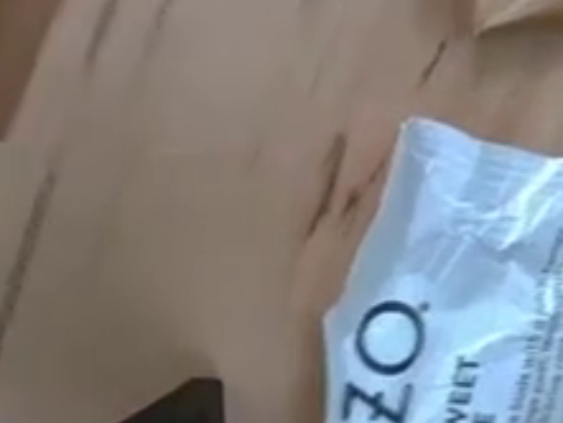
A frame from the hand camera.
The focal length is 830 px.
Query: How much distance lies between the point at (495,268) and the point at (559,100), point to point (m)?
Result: 0.023 m
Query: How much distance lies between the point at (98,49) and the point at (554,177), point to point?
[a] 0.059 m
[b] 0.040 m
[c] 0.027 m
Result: [a] 0.059 m
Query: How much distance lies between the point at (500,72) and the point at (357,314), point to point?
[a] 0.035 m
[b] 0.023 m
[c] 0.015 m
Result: [a] 0.035 m
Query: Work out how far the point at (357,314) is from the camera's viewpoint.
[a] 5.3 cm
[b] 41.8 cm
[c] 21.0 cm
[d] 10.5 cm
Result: [d] 10.5 cm
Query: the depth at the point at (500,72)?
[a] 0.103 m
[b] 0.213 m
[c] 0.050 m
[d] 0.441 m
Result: [a] 0.103 m
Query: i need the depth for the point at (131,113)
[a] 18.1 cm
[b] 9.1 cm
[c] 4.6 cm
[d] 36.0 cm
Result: [b] 9.1 cm
